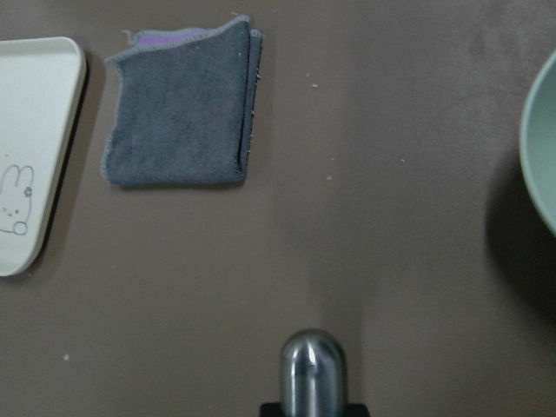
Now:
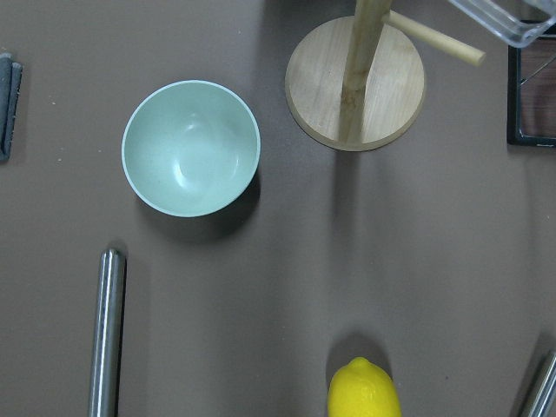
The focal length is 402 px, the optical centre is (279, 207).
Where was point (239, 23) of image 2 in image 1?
out of view
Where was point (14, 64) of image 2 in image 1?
[252, 32]
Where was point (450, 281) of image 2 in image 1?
out of view
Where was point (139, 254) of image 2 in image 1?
[502, 365]
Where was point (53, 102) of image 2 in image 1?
[312, 85]
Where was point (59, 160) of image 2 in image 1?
[327, 179]
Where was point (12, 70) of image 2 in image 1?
[250, 40]
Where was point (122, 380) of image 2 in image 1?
out of view
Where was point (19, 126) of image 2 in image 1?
[259, 127]
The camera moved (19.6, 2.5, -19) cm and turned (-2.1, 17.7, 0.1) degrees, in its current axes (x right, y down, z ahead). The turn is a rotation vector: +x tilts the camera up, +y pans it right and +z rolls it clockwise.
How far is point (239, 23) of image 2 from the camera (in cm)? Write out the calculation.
Match in image 1: out of view, so can't triangulate
Depth ≈ 45.8 cm
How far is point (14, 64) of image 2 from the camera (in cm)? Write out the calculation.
Match in image 1: (252, 32)
Lens distortion: small
With the camera's turn undone = (252, 32) rotated by (2.1, -17.7, -0.1) degrees = (118, 1)
Parallax in x = 118 - 14 = 104 px
Pixels from centre = 118 - 279 = -161 px
Depth = (focal length × move right - pixels from centre × move ahead) / parallax = (402 × 19.6 - (-161) × (-19)) / 104 = (7879.2 - 3059) / 104 = 4820.2 / 104 = 46.3 cm
